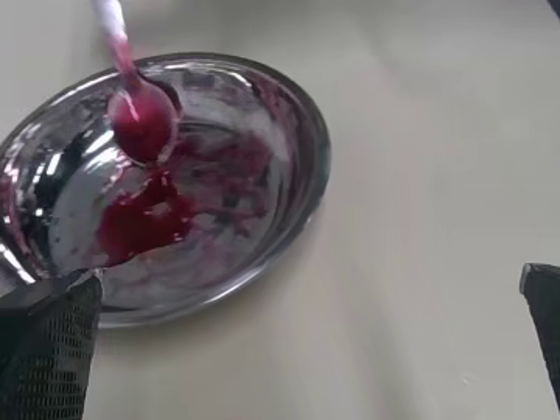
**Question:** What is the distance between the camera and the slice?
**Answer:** I can't answer that: there isn't a slice in the photo.

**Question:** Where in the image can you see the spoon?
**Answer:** <120, 61>

